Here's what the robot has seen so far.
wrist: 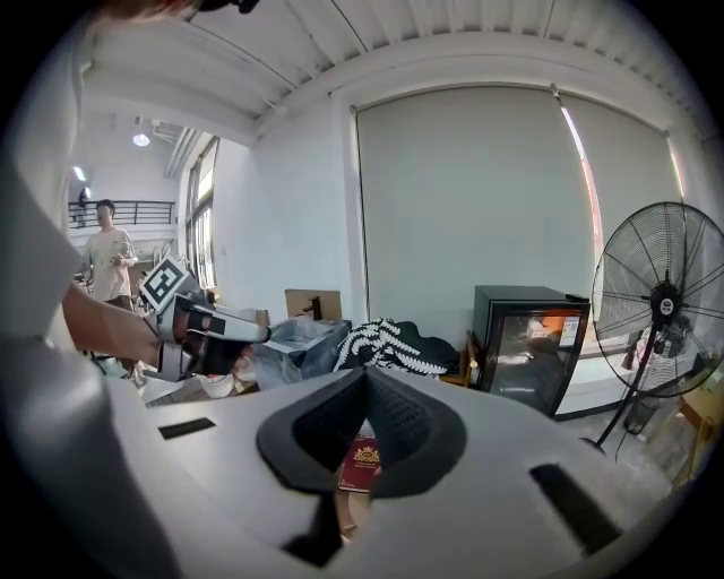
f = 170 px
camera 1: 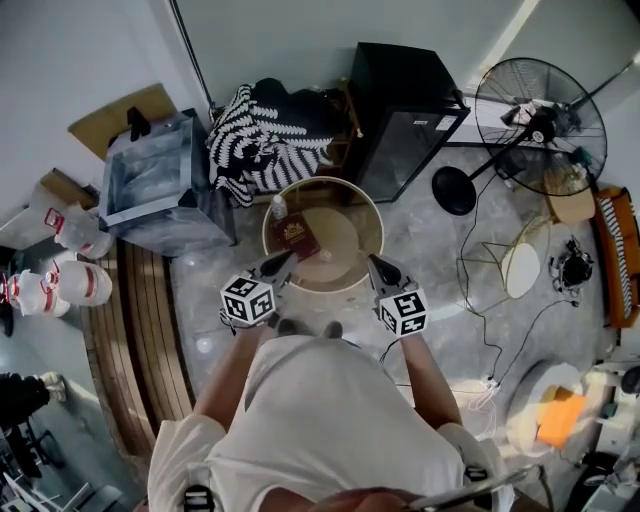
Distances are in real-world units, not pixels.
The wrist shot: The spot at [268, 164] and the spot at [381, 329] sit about 1958 millimeters from each other.
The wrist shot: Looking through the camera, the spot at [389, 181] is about 1191 millimeters away.
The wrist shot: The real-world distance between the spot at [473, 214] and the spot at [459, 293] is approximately 546 millimeters.
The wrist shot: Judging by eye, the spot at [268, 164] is 1451 millimeters from the camera.
